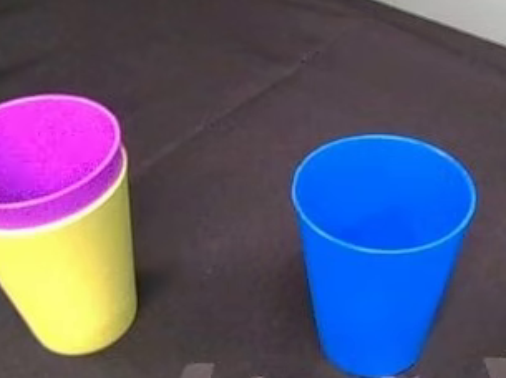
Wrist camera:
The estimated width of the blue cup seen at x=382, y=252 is 5.7 cm.
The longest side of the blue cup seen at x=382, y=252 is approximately 9.4 cm.
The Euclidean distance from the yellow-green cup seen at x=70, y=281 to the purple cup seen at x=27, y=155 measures 5.7 cm.
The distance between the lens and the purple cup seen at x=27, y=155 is 25.7 cm.
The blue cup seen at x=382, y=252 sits 20.5 cm from the camera.
